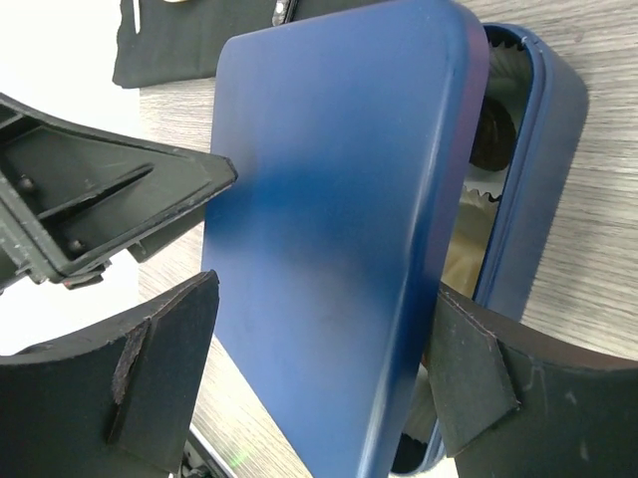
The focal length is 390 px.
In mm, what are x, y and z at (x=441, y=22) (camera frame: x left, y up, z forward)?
(-32, 58, 103)

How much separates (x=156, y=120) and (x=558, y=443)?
0.48 metres

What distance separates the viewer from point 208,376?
0.40m

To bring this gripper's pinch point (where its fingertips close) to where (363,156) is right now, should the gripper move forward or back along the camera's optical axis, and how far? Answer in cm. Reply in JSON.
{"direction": "back", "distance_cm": 2.0}

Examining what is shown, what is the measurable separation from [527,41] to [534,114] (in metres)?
0.02

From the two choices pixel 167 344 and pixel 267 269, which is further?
pixel 267 269

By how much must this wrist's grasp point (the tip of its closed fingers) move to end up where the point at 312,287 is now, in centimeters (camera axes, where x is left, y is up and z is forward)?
(0.0, -0.1, 0.6)

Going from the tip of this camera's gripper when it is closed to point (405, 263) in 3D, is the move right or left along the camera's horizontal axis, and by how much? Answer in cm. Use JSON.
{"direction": "right", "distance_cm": 2.8}

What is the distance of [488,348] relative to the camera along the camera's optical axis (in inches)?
3.31

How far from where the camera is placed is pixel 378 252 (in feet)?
0.41

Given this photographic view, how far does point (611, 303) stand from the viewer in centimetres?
15.5

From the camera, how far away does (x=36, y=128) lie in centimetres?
15.7

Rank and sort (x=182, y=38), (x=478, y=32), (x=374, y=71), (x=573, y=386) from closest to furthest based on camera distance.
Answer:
(x=573, y=386) → (x=478, y=32) → (x=374, y=71) → (x=182, y=38)

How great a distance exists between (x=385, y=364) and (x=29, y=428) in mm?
92

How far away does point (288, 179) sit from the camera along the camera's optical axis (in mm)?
168

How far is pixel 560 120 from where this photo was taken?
134 millimetres

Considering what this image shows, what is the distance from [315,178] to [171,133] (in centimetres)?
32.4

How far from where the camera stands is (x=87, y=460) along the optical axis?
7.3 cm

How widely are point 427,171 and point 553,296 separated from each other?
10.5 centimetres

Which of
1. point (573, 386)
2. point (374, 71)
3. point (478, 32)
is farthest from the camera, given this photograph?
point (374, 71)

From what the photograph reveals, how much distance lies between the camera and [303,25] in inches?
6.12

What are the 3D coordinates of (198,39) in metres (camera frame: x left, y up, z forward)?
(0.108, 0.177, 0.344)

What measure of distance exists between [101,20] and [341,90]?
0.51 meters

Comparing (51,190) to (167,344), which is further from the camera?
(51,190)

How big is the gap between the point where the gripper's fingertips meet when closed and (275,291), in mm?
37

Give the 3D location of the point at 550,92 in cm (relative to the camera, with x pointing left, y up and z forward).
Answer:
(-7.2, 4.6, 12.1)

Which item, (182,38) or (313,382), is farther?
(182,38)
